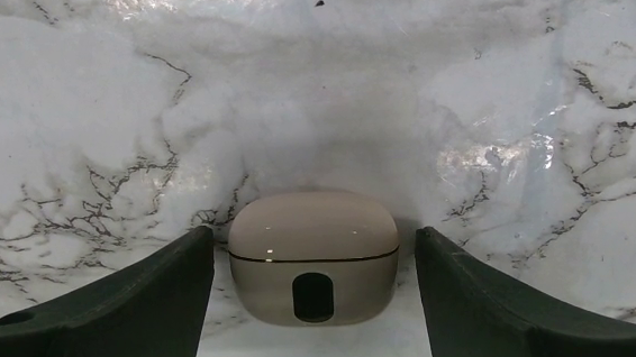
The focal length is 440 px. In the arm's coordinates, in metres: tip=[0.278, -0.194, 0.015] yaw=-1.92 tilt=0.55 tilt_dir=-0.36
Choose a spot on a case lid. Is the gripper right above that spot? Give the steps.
Case lid: at (314, 226)
Going straight down, the gripper lands at: (314, 237)
Gap right in the image: about 0.000 m
Gap up in the image: about 0.012 m
Image right, in the arm's axes = (cos(yaw), sin(yaw)) = (cos(-1.92), sin(-1.92)) = (-0.342, -0.940)
Image up, in the arm's axes = (-sin(yaw), cos(yaw)) = (0.940, -0.342)
Move = gap right * image right + gap up * image up = 0.000 * (-0.342, -0.940) + 0.012 * (0.940, -0.342) = (0.011, -0.004) m
New position = tip + move = (0.278, -0.194) + (0.011, -0.004) = (0.289, -0.198) m
Length of the move = sqrt(0.011^2 + (-0.004)^2) = 0.012 m
Lined up (within 0.02 m)? 0.012 < 0.02, so yes
